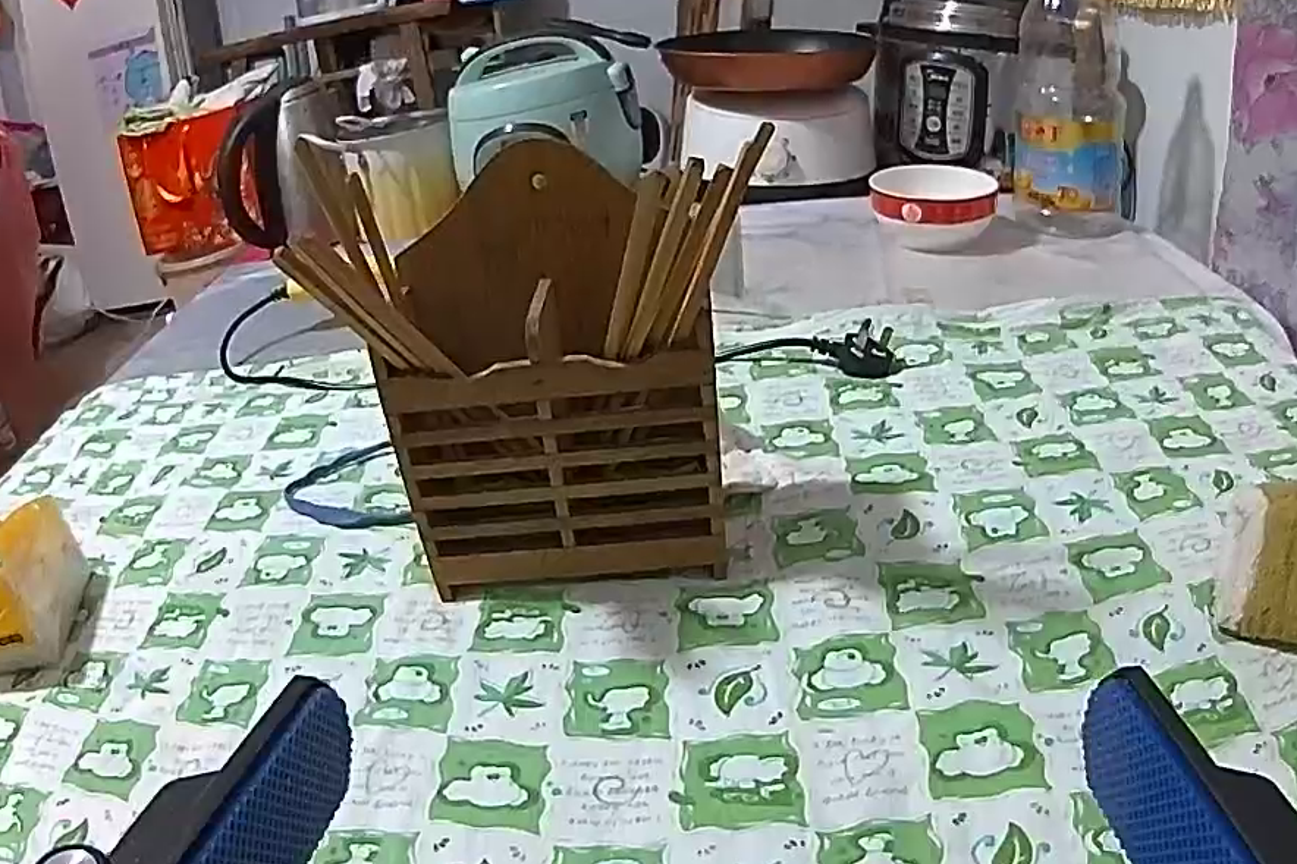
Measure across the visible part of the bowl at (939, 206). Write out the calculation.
Real span ≈ 11.0 cm
Edges: (873, 207), (995, 207)
Apparent span = 995 - 873 = 122 px
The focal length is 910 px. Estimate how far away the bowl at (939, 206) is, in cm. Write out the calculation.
Depth = focal length × real span / apparent span = 910 × 11.0 / 122 = 82.0 cm
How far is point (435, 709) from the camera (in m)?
0.354
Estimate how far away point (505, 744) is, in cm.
33.7
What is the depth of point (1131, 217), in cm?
101.0
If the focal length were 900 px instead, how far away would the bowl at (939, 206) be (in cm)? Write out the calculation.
Depth = focal length × real span / apparent span = 900 × 11.0 / 122 = 81.1 cm
